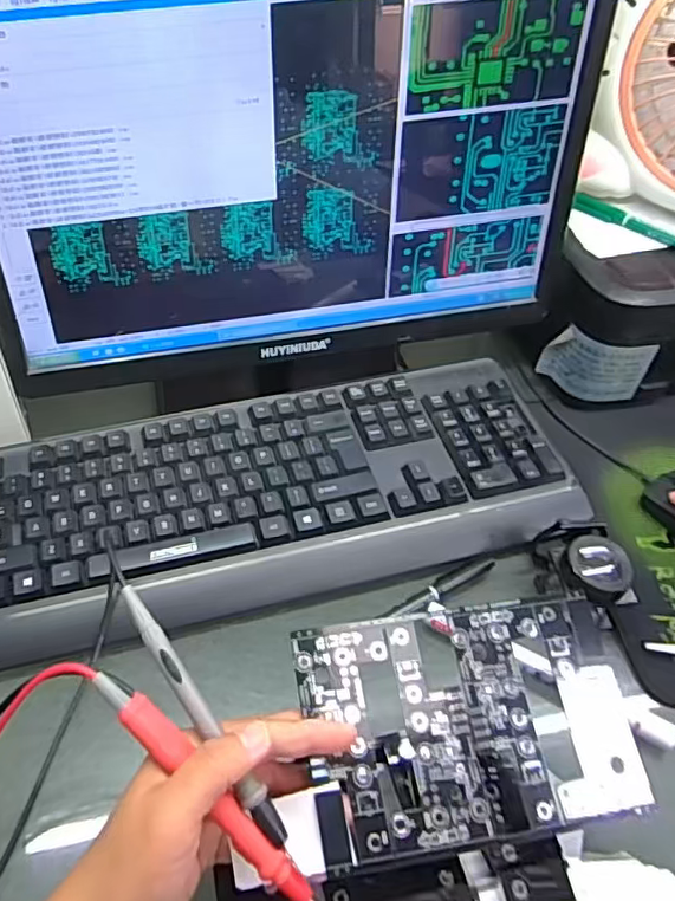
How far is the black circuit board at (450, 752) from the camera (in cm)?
33.0
